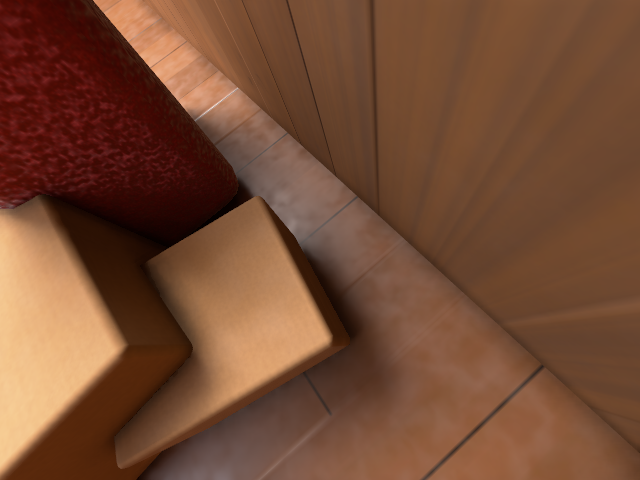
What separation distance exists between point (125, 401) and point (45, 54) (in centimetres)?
38.9

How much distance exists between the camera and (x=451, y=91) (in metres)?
0.195

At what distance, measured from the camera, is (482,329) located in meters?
0.419

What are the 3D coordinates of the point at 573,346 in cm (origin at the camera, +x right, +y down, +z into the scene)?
(28.8, 12.1, 29.0)

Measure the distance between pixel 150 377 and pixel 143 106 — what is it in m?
0.361

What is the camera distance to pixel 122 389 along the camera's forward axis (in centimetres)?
26.8

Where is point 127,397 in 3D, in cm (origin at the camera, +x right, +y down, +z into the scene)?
(-21.3, 17.4, 28.2)

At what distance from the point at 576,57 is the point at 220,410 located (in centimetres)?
41.5

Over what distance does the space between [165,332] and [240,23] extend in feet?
1.652

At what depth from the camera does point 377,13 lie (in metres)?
0.202

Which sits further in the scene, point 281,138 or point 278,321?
point 281,138

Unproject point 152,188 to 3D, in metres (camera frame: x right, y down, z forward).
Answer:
(-0.296, -0.091, 0.451)

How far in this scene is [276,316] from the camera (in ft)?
1.047

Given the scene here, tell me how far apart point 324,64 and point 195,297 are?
348 millimetres

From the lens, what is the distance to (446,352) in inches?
16.46

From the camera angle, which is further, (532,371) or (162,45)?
(162,45)

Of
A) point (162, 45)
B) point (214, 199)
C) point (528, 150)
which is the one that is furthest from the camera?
point (162, 45)

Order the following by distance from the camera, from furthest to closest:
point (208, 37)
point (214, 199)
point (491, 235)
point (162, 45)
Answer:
point (162, 45) > point (208, 37) > point (214, 199) > point (491, 235)

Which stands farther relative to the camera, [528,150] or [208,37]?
[208,37]

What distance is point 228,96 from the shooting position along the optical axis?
79.2 centimetres

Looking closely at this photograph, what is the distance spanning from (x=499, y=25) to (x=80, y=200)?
0.537m

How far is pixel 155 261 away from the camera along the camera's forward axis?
1.291ft

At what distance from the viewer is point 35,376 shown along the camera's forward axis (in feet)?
0.815
